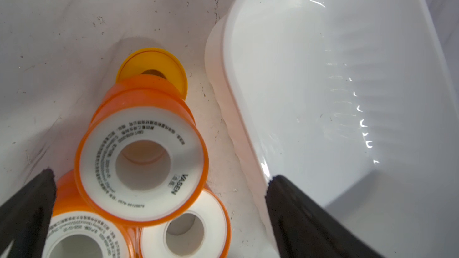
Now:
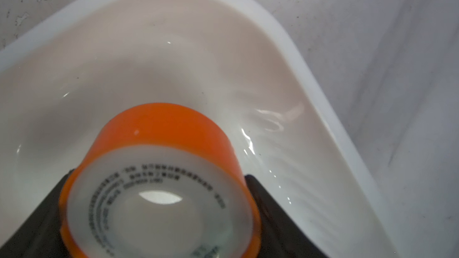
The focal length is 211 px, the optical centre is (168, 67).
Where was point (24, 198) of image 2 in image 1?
[205, 74]
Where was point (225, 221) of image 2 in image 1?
moved
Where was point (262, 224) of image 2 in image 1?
on the gripper
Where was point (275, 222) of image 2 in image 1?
on the gripper
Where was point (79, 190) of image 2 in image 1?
moved
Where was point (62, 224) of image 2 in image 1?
on the gripper
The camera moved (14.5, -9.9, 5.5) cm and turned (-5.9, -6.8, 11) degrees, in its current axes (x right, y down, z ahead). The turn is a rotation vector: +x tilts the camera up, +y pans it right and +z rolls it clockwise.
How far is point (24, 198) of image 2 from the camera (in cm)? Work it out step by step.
In image 1: (205, 74)
Lens distortion: small, but non-square pixels can throw off triangulation
Depth: about 13.2 cm
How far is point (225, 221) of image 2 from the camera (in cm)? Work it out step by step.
In image 1: it moved, so can't triangulate
Depth: about 6.9 cm
